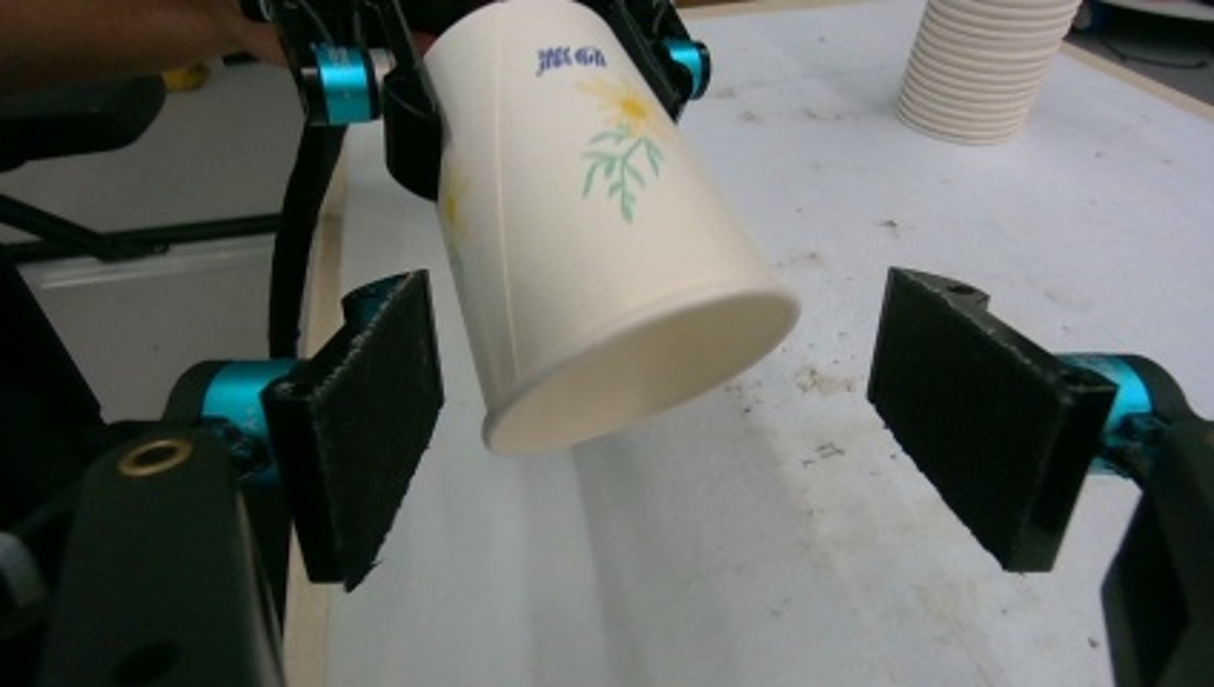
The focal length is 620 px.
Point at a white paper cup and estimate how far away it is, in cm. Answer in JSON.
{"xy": [625, 304], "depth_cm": 9.7}
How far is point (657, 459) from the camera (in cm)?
20.8
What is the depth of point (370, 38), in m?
0.130
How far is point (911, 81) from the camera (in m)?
0.366
